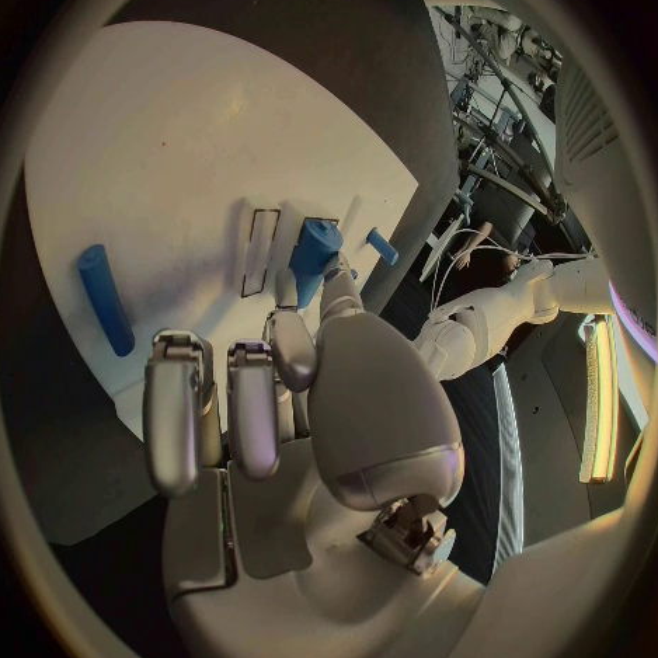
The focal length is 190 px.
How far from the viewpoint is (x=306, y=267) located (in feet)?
0.422

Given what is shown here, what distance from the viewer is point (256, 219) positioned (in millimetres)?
94

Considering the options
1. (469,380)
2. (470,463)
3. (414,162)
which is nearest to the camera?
(414,162)

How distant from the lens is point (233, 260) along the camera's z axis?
114mm

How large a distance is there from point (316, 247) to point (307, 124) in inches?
2.53

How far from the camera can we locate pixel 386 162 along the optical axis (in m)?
0.163

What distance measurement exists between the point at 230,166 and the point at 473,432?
2.225m

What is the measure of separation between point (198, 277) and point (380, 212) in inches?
8.48

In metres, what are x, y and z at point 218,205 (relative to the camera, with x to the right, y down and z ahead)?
(-0.059, -0.053, 0.082)

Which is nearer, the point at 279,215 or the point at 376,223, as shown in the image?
the point at 279,215

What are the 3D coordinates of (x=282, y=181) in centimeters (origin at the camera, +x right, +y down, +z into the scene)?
(-2.9, -7.4, 10.3)

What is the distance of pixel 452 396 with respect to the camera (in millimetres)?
1555

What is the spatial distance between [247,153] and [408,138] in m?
0.190

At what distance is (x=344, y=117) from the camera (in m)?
0.099

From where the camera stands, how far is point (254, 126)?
69 mm

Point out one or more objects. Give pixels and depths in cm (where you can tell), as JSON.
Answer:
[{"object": "blue cylinder", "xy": [105, 298]}, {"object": "stubby blue peg", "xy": [313, 257], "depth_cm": 12.4}]

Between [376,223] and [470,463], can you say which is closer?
[376,223]

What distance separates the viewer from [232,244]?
10.5 cm
